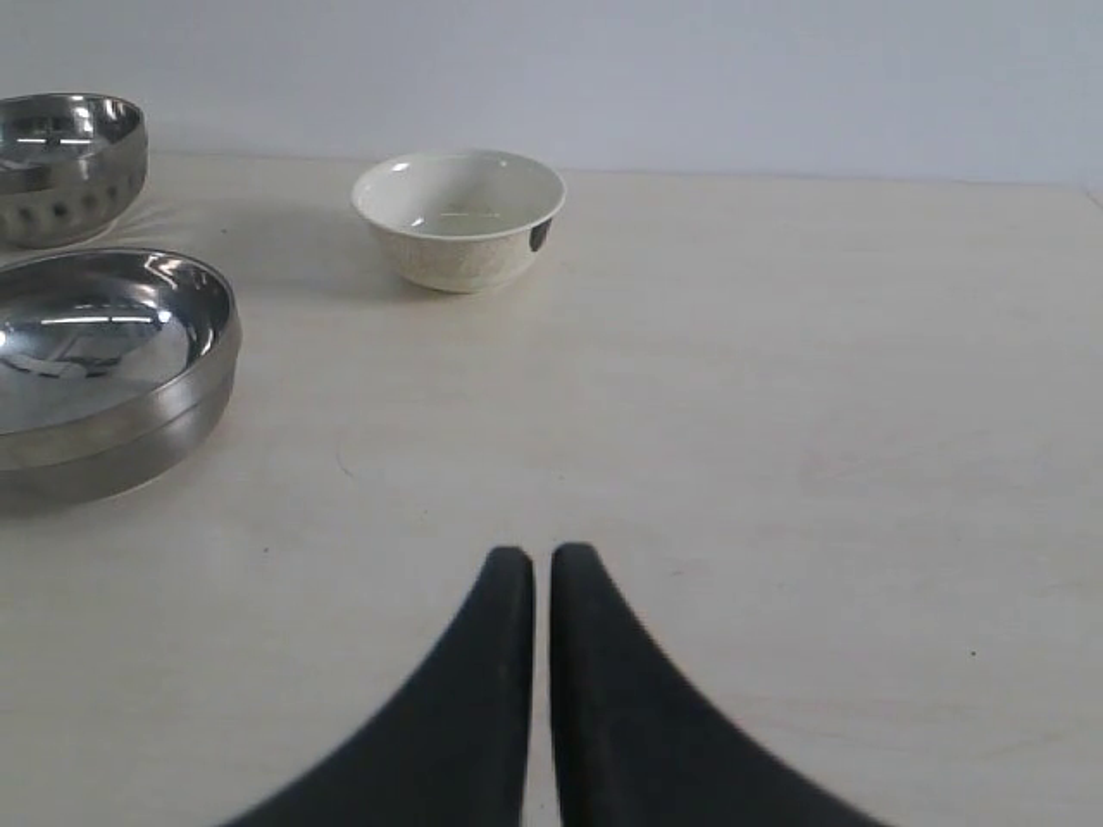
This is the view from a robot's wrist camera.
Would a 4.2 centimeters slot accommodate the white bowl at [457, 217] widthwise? No
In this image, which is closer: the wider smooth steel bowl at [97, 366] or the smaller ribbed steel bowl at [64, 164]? The wider smooth steel bowl
